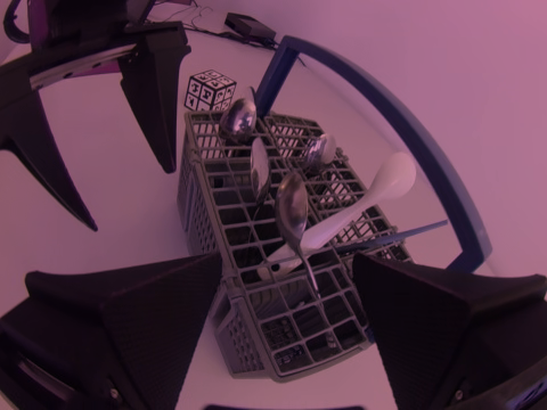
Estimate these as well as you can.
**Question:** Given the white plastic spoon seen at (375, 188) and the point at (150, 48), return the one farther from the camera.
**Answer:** The white plastic spoon seen at (375, 188).

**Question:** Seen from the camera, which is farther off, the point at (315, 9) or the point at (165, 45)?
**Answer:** The point at (315, 9).

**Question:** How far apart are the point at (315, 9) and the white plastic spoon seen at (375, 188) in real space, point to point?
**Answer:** 34 in.

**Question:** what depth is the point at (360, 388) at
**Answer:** 8 in.

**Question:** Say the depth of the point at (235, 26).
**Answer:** 33 in.

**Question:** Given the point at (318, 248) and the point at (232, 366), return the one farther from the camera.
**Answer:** The point at (232, 366).

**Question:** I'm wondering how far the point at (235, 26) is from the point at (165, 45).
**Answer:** 37 in.

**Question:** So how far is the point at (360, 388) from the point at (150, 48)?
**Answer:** 14 in.

